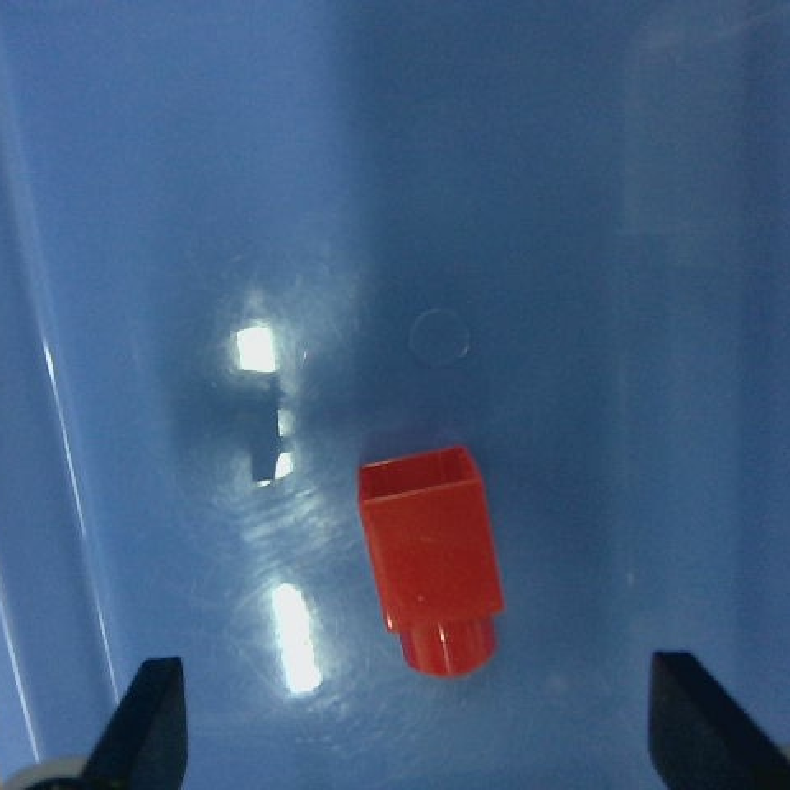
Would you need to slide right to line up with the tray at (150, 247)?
no
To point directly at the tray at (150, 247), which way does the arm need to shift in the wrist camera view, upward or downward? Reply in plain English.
Per the wrist feed, pointing the jaws at the tray at (150, 247) needs a move up.
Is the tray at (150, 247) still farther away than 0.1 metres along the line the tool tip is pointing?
no
